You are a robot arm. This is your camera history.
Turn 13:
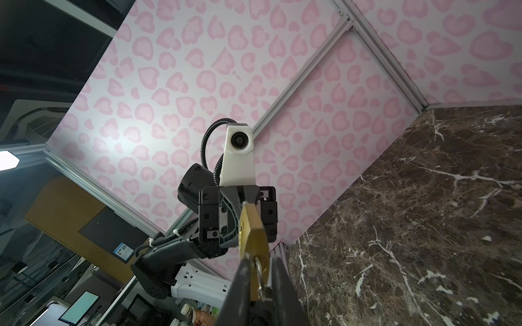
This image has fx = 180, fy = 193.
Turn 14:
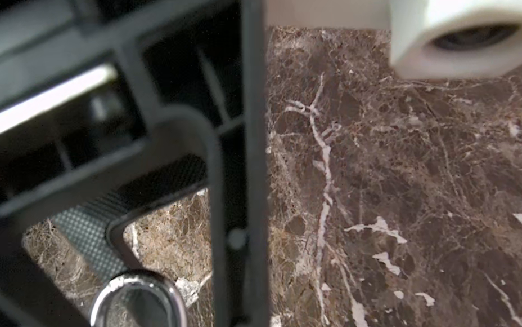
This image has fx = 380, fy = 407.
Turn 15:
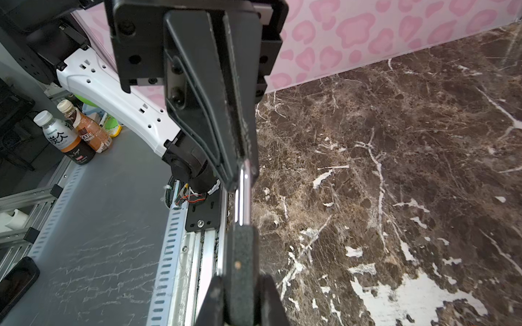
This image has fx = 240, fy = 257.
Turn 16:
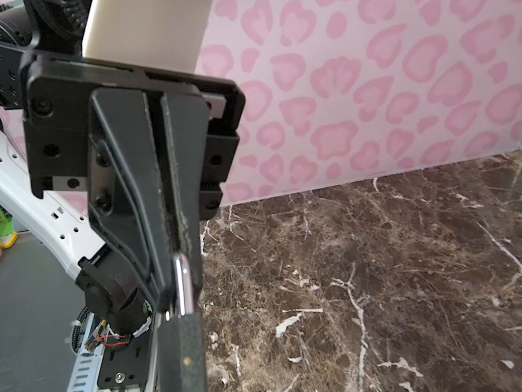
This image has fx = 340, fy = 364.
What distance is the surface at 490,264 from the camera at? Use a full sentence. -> From the viewpoint of this photo, the surface at 490,264 is 0.53 m away.
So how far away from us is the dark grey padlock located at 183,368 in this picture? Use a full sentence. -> The scene depth at the dark grey padlock located at 183,368 is 0.08 m.
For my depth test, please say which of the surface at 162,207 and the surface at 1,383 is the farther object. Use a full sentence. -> Ranking the surface at 162,207 and the surface at 1,383 by depth, the farther comes out as the surface at 1,383.
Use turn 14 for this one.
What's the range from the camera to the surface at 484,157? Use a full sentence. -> The surface at 484,157 has a depth from the camera of 0.34 m.
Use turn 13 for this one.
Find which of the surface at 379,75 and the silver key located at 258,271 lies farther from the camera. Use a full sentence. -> In terms of distance to the camera, between the surface at 379,75 and the silver key located at 258,271 the larger belongs to the surface at 379,75.
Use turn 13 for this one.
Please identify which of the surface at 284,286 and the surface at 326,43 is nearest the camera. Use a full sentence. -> Checking the surface at 284,286 against the surface at 326,43, the one with less depth is the surface at 284,286.
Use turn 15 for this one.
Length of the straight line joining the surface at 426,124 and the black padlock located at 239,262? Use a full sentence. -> As the crow flies, the surface at 426,124 to the black padlock located at 239,262 is 0.51 m.
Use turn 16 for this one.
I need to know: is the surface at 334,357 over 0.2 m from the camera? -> Yes.
